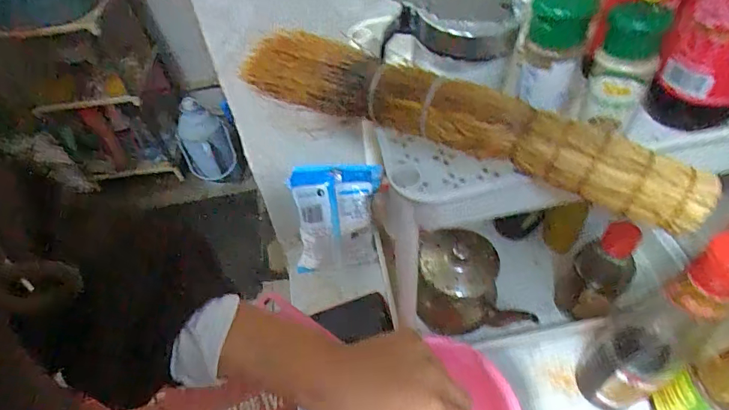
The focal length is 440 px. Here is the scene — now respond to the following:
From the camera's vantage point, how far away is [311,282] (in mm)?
610

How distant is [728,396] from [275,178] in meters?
0.51

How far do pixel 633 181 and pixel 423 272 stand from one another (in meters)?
0.26

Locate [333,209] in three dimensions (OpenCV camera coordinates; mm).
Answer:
(-38, 5, 529)

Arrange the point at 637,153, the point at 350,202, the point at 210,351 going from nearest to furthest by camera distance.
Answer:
1. the point at 637,153
2. the point at 210,351
3. the point at 350,202

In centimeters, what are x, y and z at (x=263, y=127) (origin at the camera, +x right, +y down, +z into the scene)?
(-11.7, -8.9, 50.5)

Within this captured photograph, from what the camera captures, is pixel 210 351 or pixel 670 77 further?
pixel 670 77

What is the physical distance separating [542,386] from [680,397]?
0.13 m

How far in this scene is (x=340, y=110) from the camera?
31.0 cm

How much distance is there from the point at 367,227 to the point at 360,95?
267 mm

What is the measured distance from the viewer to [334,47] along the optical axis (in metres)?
0.30

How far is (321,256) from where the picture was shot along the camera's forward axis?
0.57 m

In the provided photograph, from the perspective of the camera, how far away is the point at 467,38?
303 millimetres

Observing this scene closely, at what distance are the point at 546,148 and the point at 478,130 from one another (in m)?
0.04

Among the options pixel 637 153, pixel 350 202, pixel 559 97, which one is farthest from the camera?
pixel 350 202

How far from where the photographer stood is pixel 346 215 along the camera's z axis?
1.743 feet

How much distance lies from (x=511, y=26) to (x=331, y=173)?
0.863 ft

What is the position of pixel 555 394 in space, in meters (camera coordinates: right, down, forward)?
(0.212, 0.210, 0.484)

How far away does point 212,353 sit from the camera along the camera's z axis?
0.29 metres

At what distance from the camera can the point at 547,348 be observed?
488mm

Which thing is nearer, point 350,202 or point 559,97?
point 559,97

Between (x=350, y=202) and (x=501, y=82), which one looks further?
(x=350, y=202)

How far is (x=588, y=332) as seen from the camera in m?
0.47
